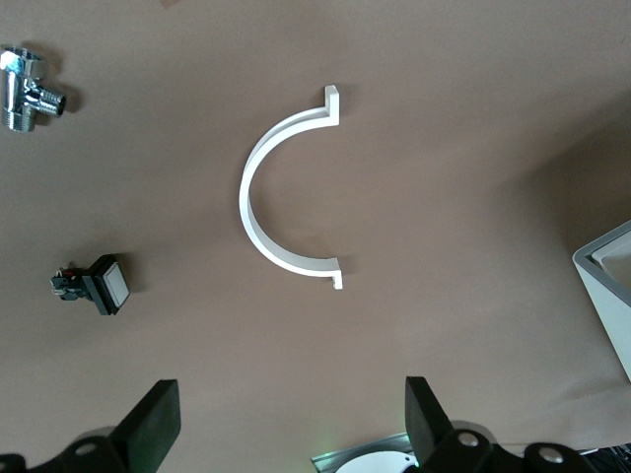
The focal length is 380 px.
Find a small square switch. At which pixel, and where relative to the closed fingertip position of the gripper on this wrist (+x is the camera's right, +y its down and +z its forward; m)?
[100, 286], offset (-0.191, -0.020, 0.185)

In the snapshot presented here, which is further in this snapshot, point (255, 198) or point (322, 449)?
point (322, 449)

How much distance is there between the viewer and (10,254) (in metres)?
0.354

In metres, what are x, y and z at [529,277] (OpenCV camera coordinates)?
(0.254, 0.044, 0.457)

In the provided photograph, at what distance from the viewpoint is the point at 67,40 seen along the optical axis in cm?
27.2

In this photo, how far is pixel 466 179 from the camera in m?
0.374

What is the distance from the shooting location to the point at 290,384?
504 millimetres

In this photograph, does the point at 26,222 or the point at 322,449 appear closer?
the point at 26,222

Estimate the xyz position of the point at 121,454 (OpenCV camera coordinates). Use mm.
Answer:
(-57, 62, 110)

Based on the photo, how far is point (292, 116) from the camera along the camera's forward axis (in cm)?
31.6

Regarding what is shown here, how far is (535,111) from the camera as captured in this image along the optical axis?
34.6 centimetres

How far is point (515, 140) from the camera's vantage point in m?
0.359

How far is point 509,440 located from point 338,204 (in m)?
0.572

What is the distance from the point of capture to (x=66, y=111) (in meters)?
0.296

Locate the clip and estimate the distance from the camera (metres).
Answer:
(245,201), 0.336 metres

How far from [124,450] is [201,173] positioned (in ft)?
0.852

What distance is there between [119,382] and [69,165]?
0.278 meters

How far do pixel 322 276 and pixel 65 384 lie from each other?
0.335 meters

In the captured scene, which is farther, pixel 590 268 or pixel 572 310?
pixel 572 310

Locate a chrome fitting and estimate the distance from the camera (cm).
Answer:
[29,78], 27.1 cm
